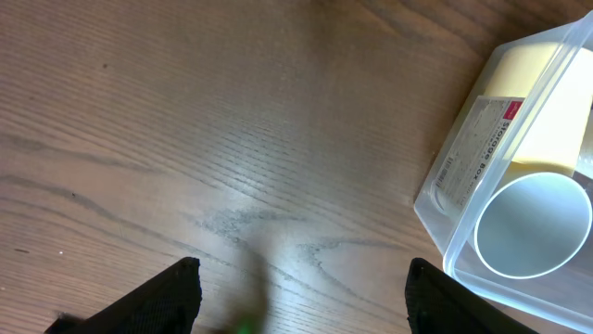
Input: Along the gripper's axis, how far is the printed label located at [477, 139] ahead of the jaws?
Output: ~5 inches
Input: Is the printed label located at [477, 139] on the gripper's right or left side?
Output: right
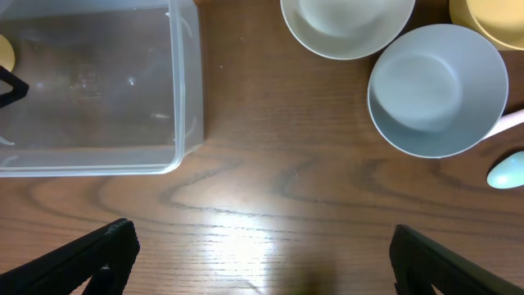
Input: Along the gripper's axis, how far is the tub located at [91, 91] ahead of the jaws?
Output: ~10 inches
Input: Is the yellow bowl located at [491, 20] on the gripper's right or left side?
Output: right
